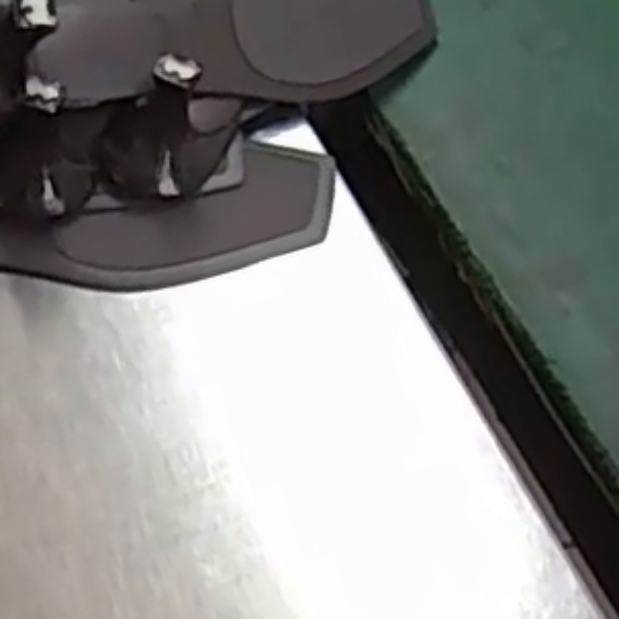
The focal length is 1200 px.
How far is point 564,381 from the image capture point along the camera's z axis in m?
0.478

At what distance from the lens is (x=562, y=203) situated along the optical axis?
0.523m

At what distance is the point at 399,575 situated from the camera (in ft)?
1.330

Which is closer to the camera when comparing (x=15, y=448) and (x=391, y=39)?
(x=15, y=448)

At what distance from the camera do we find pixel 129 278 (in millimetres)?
479

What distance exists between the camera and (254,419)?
1.440 feet

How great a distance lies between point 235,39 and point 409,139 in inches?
3.61

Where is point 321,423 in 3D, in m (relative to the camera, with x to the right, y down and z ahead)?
(0.004, 0.041, 0.438)

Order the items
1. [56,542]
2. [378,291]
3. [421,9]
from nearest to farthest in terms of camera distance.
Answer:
[56,542], [378,291], [421,9]

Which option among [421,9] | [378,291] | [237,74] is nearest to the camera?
[378,291]

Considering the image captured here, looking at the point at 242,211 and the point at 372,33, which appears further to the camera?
the point at 372,33

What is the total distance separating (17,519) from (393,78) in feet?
0.893

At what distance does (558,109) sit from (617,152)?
0.120 ft

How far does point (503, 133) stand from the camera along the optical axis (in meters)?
0.552

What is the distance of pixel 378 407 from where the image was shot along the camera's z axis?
44.1cm

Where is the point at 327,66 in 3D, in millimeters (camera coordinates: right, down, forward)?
(8, -109, 542)

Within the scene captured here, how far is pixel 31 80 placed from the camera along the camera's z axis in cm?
46.4

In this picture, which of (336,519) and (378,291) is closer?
(336,519)

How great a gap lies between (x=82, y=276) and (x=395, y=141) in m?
0.160

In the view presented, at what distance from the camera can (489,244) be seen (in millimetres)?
512

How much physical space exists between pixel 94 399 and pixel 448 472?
0.134 meters

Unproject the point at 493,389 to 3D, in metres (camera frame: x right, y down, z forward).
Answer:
(0.073, 0.031, 0.480)

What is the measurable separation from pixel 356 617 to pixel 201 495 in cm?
6.9
